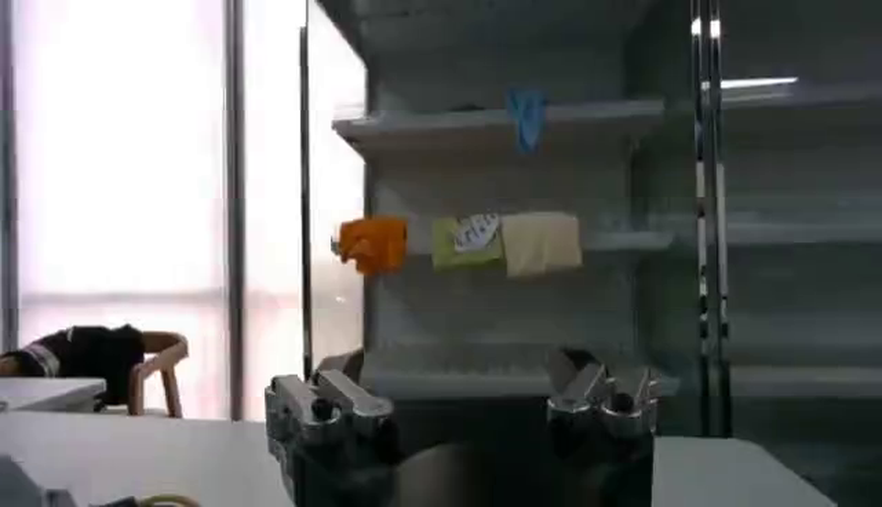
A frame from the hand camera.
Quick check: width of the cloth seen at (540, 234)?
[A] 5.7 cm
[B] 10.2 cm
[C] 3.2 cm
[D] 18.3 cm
D
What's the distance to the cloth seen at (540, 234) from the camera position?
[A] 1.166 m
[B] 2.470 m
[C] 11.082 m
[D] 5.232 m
A
